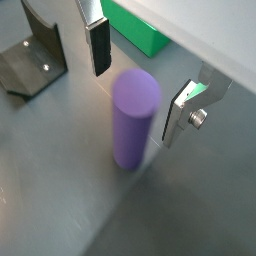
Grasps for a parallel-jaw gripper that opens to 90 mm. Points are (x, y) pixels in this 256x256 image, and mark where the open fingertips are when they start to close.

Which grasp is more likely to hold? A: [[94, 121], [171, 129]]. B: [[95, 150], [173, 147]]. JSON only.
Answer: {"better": "A", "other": "slips"}

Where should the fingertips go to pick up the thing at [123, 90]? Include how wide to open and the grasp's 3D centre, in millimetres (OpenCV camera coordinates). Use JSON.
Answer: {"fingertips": [[103, 108], [163, 120]], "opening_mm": 71, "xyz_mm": [10, -12, 184]}

